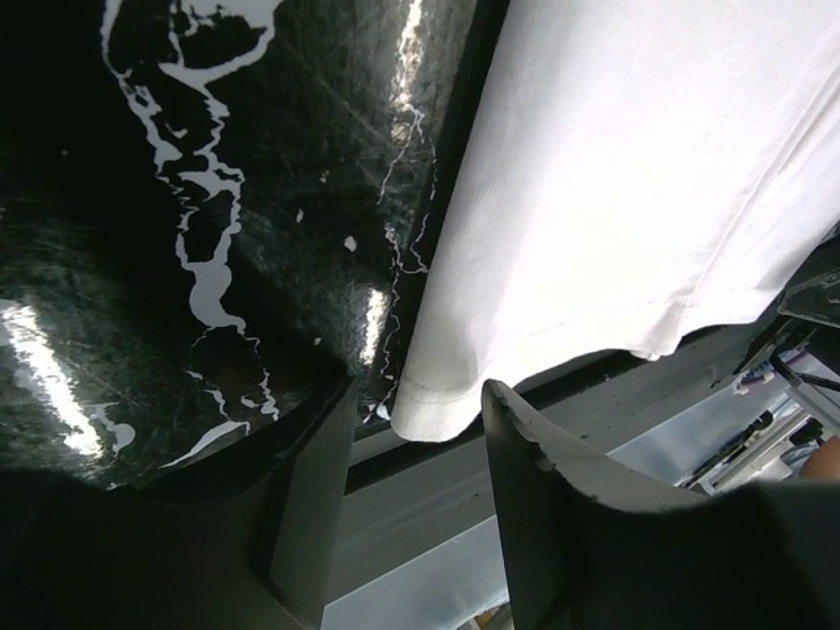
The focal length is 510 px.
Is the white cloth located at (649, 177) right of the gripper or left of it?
right
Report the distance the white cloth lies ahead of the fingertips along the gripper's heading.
approx. 4.0cm
